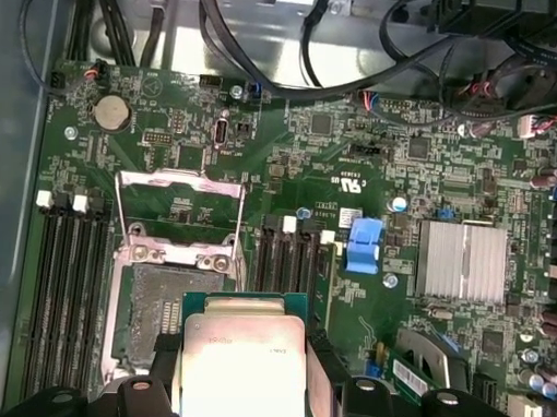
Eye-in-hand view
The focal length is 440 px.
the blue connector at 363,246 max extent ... 3.0cm
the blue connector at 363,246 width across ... 1.7cm
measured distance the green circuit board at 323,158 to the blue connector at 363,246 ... 5.4cm
